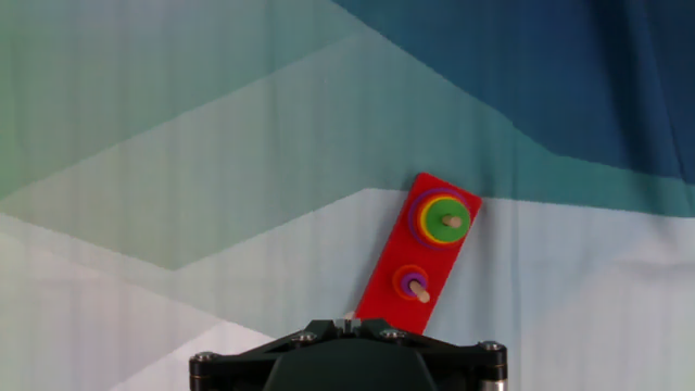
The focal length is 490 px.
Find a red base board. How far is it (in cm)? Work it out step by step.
Position in the image: (388, 285)
Opposite edges: (387, 243), (449, 271)
Apparent span = √((449 - 387)² + (271 - 243)²) = 68 px
Physical span ≈ 5.8 cm
Distance = focal length · physical span / apparent span = 490 · 5.8 / 68 = 41.8 cm
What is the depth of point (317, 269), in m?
0.424
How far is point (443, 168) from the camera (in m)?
0.427
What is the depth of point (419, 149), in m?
0.425
